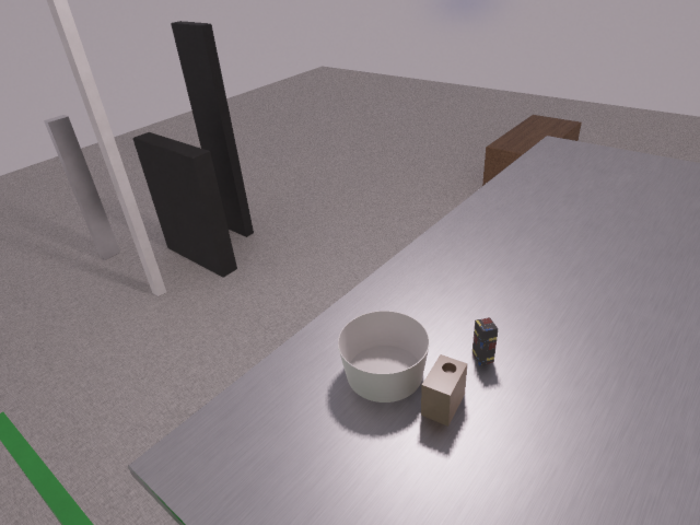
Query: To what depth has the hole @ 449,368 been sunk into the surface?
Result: 1.3 cm
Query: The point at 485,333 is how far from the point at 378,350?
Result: 21.5 cm
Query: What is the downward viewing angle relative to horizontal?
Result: 34 deg
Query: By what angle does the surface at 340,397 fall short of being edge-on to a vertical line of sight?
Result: 90 deg
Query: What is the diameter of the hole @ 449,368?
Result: 2.5 cm
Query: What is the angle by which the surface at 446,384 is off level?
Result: 0 deg
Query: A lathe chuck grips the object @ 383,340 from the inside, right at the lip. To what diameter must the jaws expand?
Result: 16.3 cm
